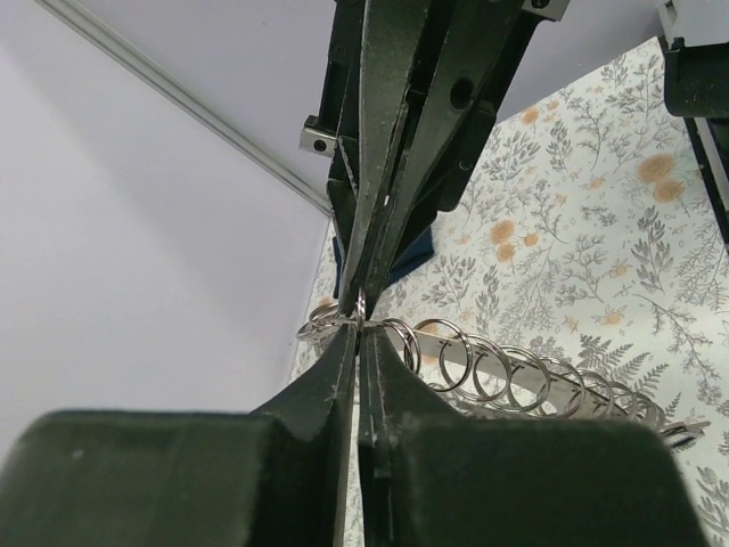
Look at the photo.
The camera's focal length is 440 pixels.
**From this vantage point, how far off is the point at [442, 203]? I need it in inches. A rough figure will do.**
8 inches

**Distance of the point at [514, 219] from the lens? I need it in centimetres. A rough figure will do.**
64 centimetres

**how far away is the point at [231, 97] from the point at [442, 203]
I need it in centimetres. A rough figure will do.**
82 centimetres

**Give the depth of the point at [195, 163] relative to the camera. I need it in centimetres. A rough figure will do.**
88 centimetres

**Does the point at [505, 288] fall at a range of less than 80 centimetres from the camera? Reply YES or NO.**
YES

